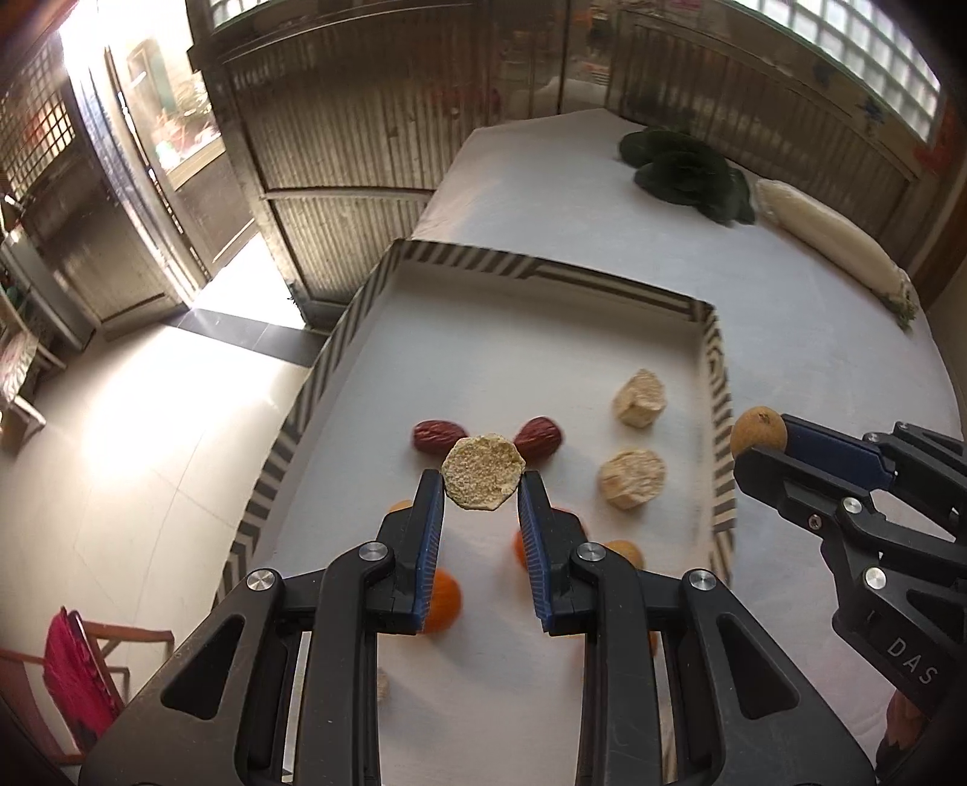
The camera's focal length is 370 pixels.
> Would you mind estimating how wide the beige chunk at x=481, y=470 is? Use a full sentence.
The width of the beige chunk at x=481, y=470 is 2.5 cm.
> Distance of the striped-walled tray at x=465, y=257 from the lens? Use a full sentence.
Measured from the camera, the striped-walled tray at x=465, y=257 is 23.8 cm away.
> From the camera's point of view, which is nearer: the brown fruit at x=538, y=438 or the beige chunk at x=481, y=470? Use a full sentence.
For the brown fruit at x=538, y=438 versus the beige chunk at x=481, y=470, closer to the camera is the beige chunk.
